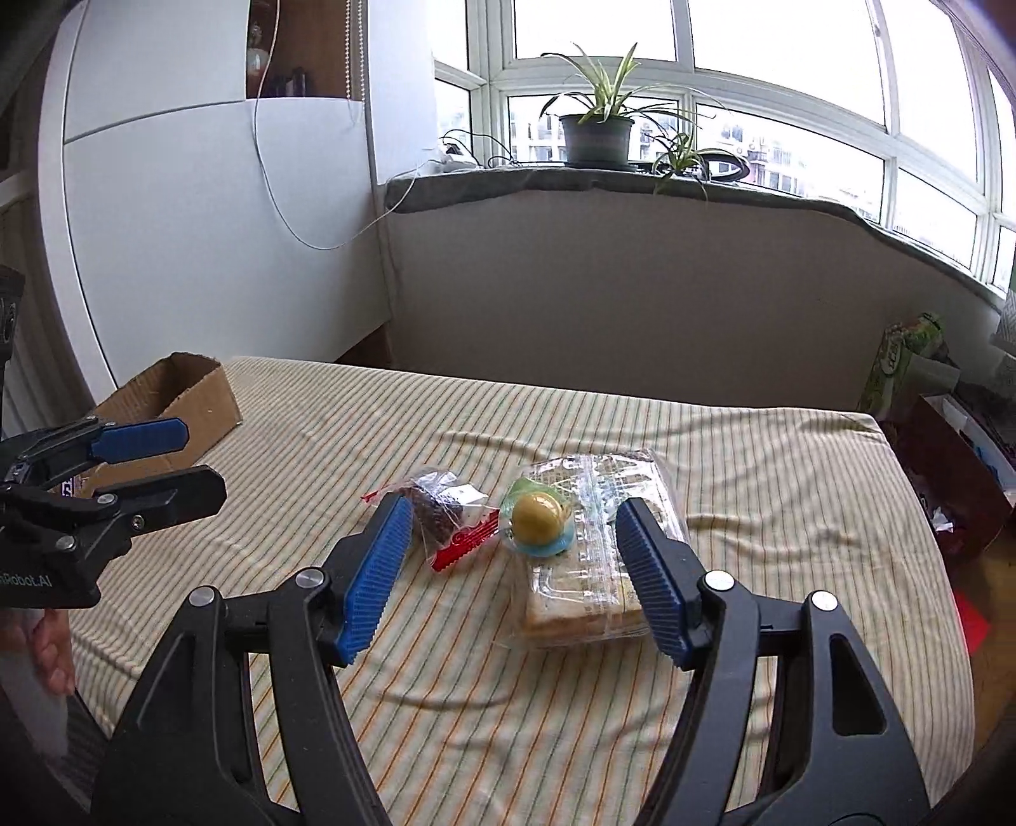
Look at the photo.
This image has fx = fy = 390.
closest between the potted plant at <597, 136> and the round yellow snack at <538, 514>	The round yellow snack
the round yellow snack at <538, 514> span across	2.6 centimeters
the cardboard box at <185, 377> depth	34.9 centimeters
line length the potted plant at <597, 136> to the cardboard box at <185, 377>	75.4 centimeters
